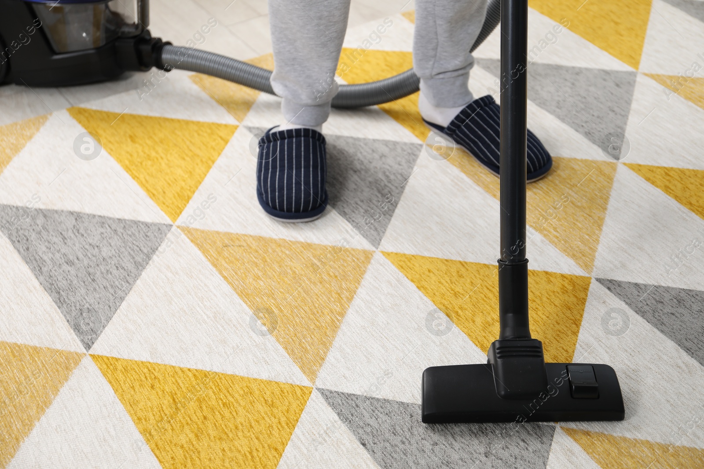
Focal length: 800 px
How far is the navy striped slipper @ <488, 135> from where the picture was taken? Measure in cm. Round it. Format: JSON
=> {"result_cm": 136}
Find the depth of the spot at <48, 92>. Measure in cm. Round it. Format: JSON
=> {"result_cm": 155}
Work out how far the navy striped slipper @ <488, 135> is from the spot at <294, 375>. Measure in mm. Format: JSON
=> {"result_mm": 537}
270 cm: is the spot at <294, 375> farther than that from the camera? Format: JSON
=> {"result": false}
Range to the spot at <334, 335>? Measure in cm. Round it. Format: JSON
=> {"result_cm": 116}
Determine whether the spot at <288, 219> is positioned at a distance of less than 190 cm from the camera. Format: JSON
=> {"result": true}
